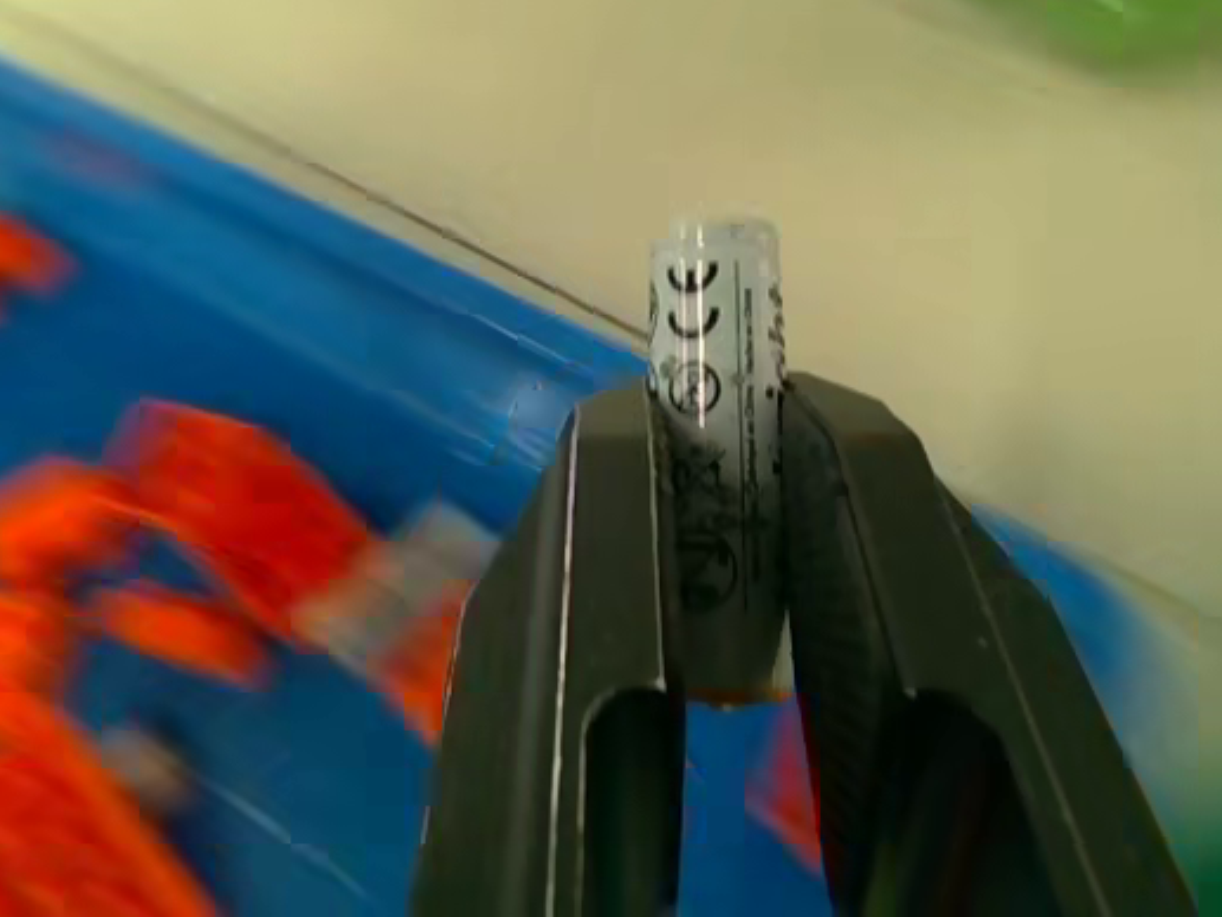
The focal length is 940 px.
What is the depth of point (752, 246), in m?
0.09
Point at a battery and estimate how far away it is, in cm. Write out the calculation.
Pixel: (717, 376)
Opposite edges: (717, 220), (717, 700)
Size in the image = 700 - 220 = 480 px
True size ~ 4.5 cm
Depth = focal length * true size / size in the image = 940 * 4.5 / 480 = 8.8 cm
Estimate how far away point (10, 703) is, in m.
0.19
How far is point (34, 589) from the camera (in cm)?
20.4
